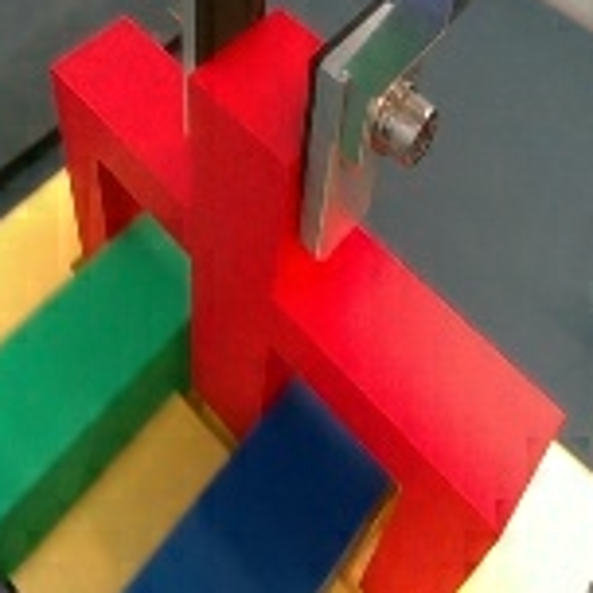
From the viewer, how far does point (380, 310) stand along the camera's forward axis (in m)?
0.152

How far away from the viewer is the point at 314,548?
0.165 m

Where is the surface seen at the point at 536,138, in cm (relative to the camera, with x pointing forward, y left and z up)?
(38.4, -14.4, 7.2)

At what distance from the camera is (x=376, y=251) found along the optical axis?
0.161 meters

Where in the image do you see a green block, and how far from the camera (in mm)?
(60,372), 182 mm

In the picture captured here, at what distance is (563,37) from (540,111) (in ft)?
0.233

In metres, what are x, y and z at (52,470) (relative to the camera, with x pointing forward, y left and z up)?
(0.171, 0.071, -0.038)

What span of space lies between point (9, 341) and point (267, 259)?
0.310 feet

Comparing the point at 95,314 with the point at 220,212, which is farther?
the point at 95,314

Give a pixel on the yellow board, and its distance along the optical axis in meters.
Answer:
[571,583], 0.197 meters

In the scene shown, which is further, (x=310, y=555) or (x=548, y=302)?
(x=548, y=302)

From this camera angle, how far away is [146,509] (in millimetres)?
191

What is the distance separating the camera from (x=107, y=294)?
0.197 meters

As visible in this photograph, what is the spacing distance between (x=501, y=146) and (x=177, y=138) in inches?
10.28

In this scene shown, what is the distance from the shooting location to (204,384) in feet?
0.662

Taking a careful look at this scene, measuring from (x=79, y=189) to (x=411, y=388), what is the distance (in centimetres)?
12.7

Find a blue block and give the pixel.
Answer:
(236, 583)

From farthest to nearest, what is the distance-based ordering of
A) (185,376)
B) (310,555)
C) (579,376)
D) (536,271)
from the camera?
1. (536,271)
2. (579,376)
3. (185,376)
4. (310,555)

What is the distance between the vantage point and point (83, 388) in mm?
180

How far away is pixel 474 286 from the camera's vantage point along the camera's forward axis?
323 mm
